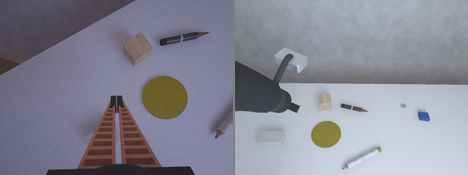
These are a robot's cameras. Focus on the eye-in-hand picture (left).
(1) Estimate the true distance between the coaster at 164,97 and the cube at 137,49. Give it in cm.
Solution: 12.8 cm
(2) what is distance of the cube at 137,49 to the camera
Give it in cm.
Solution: 22.5 cm
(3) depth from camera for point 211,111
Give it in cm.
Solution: 23.8 cm
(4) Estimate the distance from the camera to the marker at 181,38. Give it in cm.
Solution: 24.6 cm
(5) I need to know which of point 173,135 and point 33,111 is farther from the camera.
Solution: Point 33,111
